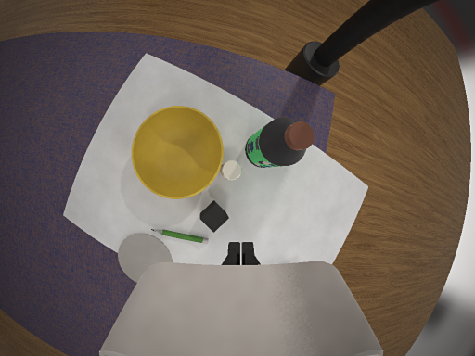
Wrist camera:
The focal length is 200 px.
Is the arm lined up on the bottle, give or take 47 millimeters? Answer: no
Say the move that gets the fingers lined up with the cylinder. Tell me briefly. Answer: Go 15 millimeters to the left and 29 millimeters up.
I need to point straight at the bowl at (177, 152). How much left/right, how much up/down? Tell me briefly. Answer: Approximately 103 millimeters to the left and 53 millimeters up.
How far left/right, up/down and in/out from the fingertips is the coaster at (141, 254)? Reply in plain English. Answer: 173 millimeters to the left, 116 millimeters down and 132 millimeters forward to reach the coaster.
Which way should the end effector shift to line up with the block, left or right? Tell me briefly. Answer: Looks like left.
